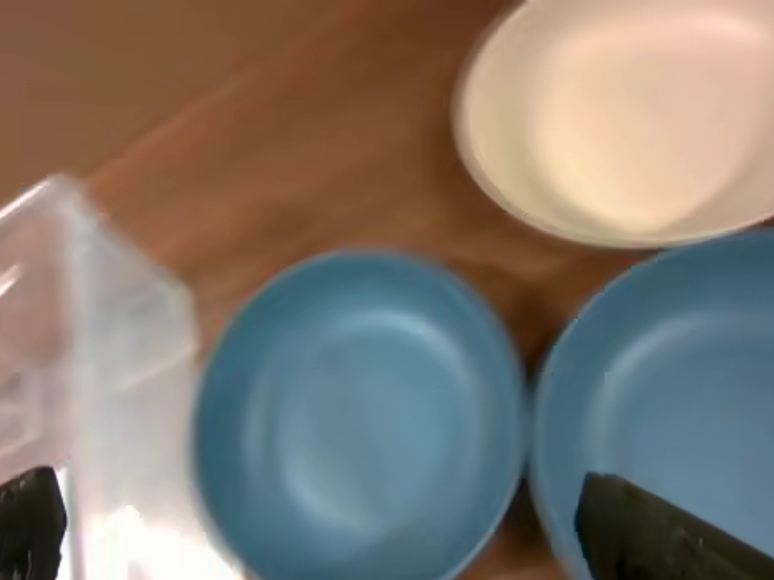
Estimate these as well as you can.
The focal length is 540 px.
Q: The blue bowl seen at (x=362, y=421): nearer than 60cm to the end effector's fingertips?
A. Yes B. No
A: A.
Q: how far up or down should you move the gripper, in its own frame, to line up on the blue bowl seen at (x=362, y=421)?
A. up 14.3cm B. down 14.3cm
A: B.
